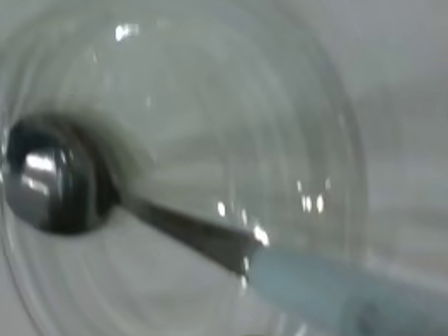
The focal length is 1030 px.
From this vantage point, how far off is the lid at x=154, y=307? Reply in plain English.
Depth: 21.4 centimetres.

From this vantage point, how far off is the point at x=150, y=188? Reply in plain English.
Depth: 21.2 centimetres.

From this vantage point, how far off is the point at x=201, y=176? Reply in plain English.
Depth: 20.4 centimetres.

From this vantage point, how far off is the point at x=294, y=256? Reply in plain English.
Depth: 18.7 centimetres.

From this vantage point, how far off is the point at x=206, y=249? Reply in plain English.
Depth: 20.5 centimetres.

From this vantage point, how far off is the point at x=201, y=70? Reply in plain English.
Depth: 20.2 centimetres.

